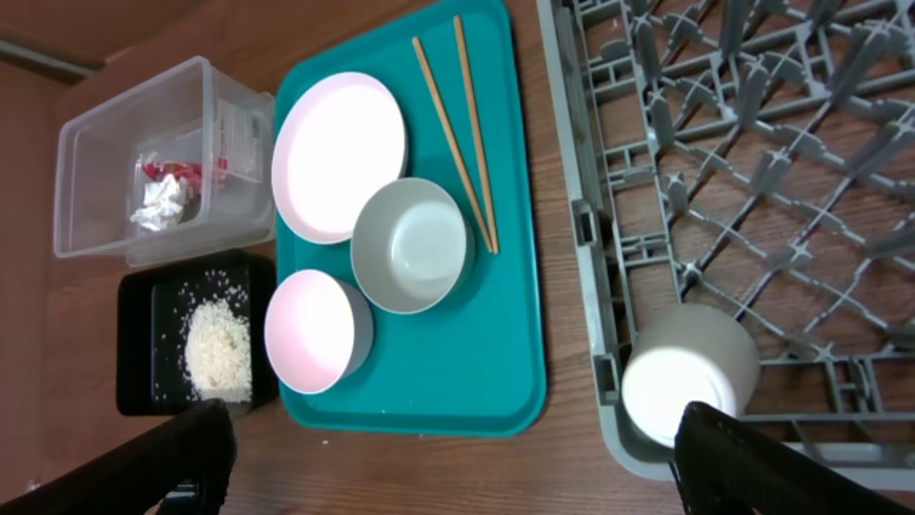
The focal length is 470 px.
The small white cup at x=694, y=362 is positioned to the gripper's right.
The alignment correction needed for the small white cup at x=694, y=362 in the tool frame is 12.2 cm right and 7.6 cm down.
